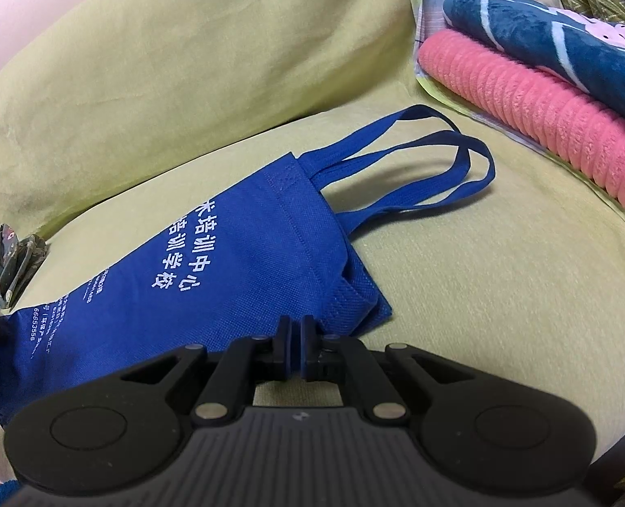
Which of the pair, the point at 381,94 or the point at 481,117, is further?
the point at 381,94

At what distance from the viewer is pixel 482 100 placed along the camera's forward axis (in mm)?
338

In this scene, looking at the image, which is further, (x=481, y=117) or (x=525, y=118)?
(x=481, y=117)

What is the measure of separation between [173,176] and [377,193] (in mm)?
407

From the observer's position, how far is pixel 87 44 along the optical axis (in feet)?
1.140

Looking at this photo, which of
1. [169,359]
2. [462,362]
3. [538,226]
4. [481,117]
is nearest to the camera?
[169,359]

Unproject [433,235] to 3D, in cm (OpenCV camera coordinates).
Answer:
(9.3, -1.4, 22.0)

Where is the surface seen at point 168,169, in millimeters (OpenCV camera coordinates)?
(-293, -174, 551)

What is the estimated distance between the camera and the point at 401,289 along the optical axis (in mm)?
191

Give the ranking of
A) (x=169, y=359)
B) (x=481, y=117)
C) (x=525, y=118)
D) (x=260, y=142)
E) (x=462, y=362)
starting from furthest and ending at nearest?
(x=260, y=142)
(x=481, y=117)
(x=525, y=118)
(x=462, y=362)
(x=169, y=359)

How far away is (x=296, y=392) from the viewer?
0.142 m

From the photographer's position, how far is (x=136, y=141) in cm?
49.4

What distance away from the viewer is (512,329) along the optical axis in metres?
0.145

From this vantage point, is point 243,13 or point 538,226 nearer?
point 538,226

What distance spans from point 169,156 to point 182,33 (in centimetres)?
24.9

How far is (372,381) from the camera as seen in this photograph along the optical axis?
0.072 m

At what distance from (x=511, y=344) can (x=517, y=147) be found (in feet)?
0.924

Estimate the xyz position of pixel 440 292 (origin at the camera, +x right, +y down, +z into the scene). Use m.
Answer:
(0.082, 0.025, 0.181)

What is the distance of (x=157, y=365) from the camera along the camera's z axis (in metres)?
0.078

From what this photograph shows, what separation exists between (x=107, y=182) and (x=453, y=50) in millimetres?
715

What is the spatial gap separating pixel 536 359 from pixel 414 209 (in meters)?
0.158

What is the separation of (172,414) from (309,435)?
0.030m

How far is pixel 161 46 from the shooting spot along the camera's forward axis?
0.396 metres
